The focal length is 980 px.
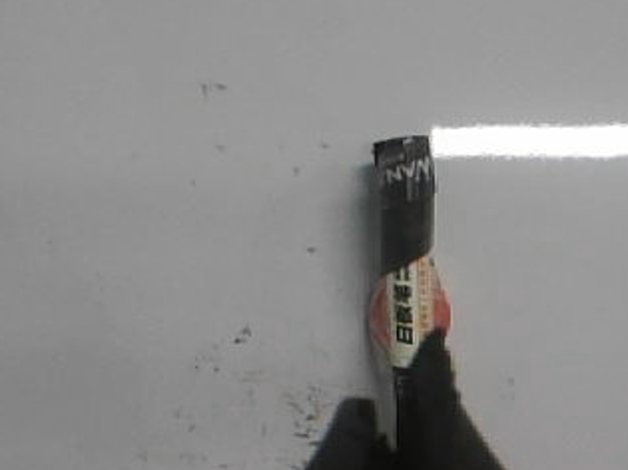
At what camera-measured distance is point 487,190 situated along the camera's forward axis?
35.8cm

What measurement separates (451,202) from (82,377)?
0.151 metres

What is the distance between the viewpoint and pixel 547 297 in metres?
0.359

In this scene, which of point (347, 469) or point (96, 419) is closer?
point (347, 469)

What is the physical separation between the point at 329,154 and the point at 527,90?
0.250 feet

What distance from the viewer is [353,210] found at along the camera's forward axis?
0.361 metres

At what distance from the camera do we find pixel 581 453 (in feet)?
1.190

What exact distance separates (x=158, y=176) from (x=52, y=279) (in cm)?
5.4

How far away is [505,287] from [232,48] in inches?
5.24

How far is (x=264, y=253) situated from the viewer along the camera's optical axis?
364 mm

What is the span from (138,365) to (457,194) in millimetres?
134

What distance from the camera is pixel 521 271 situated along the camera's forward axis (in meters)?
0.359

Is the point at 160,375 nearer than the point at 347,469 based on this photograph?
No

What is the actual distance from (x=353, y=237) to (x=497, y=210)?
0.178 feet

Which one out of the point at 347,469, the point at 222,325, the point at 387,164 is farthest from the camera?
the point at 222,325

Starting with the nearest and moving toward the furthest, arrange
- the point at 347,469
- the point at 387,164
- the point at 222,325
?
the point at 347,469
the point at 387,164
the point at 222,325

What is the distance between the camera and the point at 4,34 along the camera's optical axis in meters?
0.364

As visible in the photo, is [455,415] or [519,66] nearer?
[455,415]

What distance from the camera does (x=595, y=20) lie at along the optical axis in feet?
1.152

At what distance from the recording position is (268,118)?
361 mm

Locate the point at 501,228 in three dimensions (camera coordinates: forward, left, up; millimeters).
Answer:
(358, -70, 3)

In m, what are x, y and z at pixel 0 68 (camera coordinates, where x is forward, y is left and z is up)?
(0.365, 0.111, 0.060)

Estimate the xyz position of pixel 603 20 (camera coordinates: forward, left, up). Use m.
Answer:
(0.351, -0.106, 0.078)
